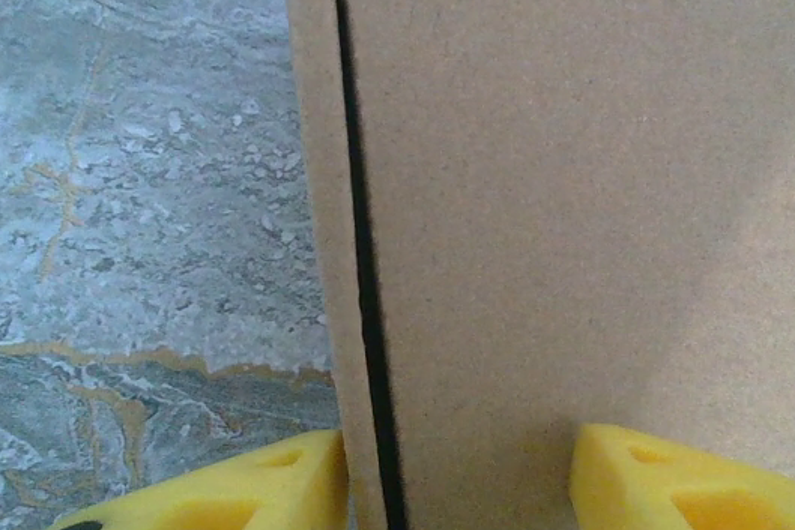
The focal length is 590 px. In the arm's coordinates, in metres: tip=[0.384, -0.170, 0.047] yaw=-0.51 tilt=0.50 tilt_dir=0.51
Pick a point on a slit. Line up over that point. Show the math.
Slit: pixel (370, 298)
Going straight down, the gripper lands at: (460, 459)
Gap right in the picture ≈ -0.015 m
Gap up in the picture ≈ 0.026 m
Picture right, in the arm's axes = (cos(yaw), sin(yaw)) = (cos(-0.51), sin(-0.51)) = (0.873, -0.488)
Picture up, in the arm's axes = (-sin(yaw), cos(yaw)) = (0.488, 0.873)
Move = gap right × picture right + gap up × picture up = -0.015 × (0.873, -0.488) + 0.026 × (0.488, 0.873) = (0.000, 0.030) m
New position = tip + move = (0.384, -0.170) + (0.000, 0.030) = (0.384, -0.140) m
Distance to move = √(0.000² + 0.030²) = 0.030 m
Lined up already (within 0.02 m)? 0.030 ≥ 0.02, so no
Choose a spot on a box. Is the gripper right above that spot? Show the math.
Box: pixel (619, 188)
Going straight down, the gripper lands at: (460, 459)
Gap right in the picture ≈ 0.024 m
Gap up in the picture ≈ 0.042 m
Picture right, in the arm's axes = (cos(yaw), sin(yaw)) = (cos(-0.51), sin(-0.51)) = (0.873, -0.488)
Picture up, in the arm's axes = (-sin(yaw), cos(yaw)) = (0.488, 0.873)
Move = gap right × picture right + gap up × picture up = 0.024 × (0.873, -0.488) + 0.042 × (0.488, 0.873) = (0.041, 0.025) m
New position = tip + move = (0.384, -0.170) + (0.041, 0.025) = (0.425, -0.145) m
Distance to move = √(0.041² + 0.025²) = 0.048 m
Lined up (within 0.02 m)? 0.048 ≥ 0.02, so no
